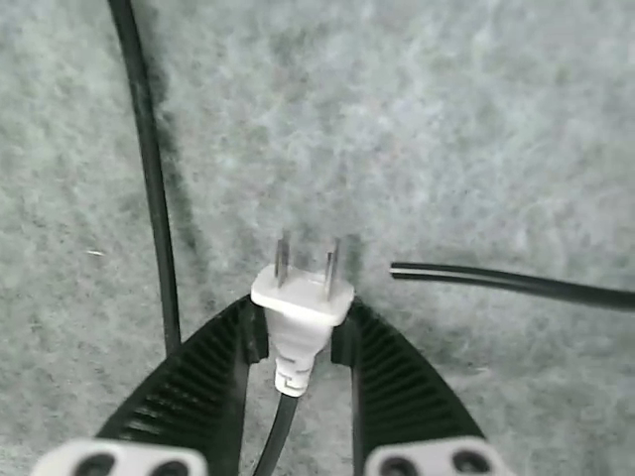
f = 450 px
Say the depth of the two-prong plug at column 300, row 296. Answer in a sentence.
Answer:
The range from the camera to the two-prong plug at column 300, row 296 is 11.5 cm.
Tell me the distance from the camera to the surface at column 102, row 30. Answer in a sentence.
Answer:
The surface at column 102, row 30 lies at roughly 9.6 cm from the camera.
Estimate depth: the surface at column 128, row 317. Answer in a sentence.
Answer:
The depth at the surface at column 128, row 317 is 13.4 cm.
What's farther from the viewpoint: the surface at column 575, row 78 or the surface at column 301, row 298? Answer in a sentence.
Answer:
Out of the surface at column 575, row 78 and the surface at column 301, row 298, the one further from the camera is the surface at column 301, row 298.
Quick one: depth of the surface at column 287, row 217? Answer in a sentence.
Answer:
From the lens, the surface at column 287, row 217 is about 10.9 cm away.
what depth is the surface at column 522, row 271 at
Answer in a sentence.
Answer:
Relative to the camera, the surface at column 522, row 271 sits at a depth of 10.2 cm.
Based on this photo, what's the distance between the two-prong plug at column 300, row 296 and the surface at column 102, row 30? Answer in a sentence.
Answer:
The estimated distance from the surface at column 102, row 30 to the two-prong plug at column 300, row 296 is 7.5 cm.
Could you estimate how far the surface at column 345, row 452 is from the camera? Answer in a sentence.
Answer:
The surface at column 345, row 452 appears at a camera distance of 14.2 cm.
